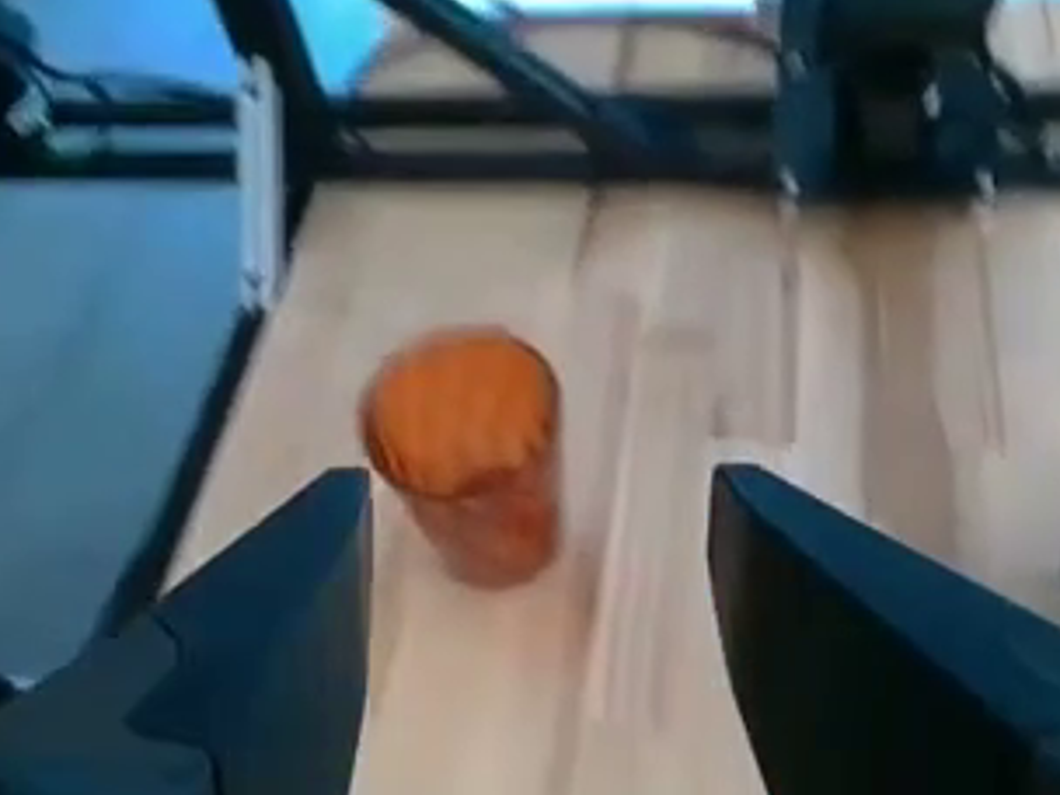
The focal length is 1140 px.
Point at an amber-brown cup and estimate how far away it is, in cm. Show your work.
Position in the image: (462, 399)
Opposite edges: (460, 329), (460, 577)
Size in the image = 577 − 329 = 248 px
Physical size ≈ 11.9 cm
Distance from the camera = focal length × physical size ÷ size in the image = 1140 × 11.9 ÷ 248 = 54.7 cm
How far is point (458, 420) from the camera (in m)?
0.519
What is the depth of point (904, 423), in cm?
57.9
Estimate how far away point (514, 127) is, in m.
0.764
